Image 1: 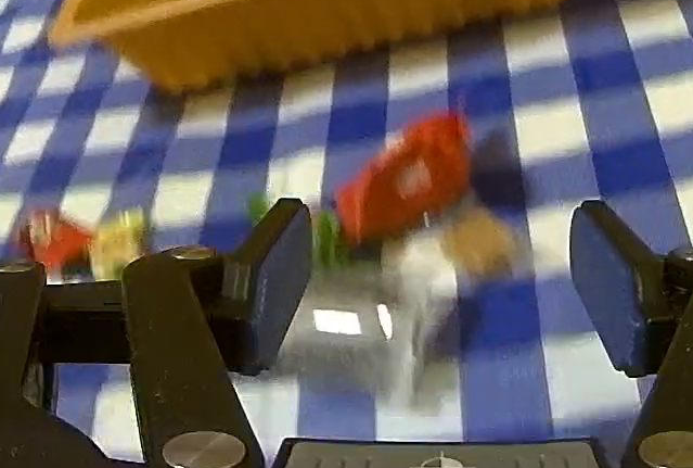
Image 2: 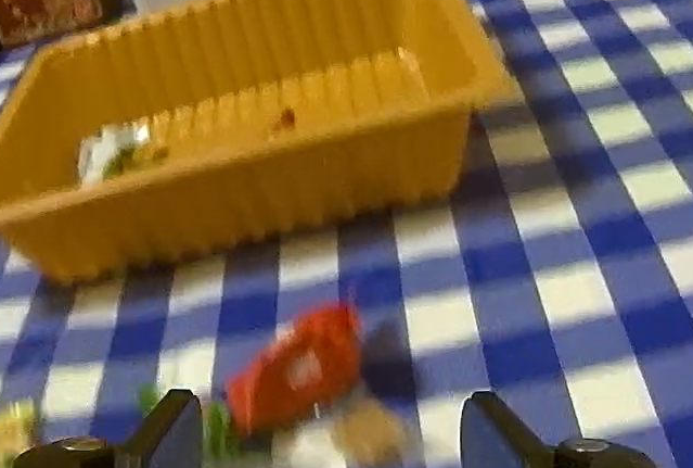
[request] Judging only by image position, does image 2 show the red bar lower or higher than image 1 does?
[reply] lower
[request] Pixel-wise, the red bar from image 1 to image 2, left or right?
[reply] left
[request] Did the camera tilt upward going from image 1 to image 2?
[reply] yes
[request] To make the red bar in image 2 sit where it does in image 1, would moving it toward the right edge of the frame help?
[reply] yes
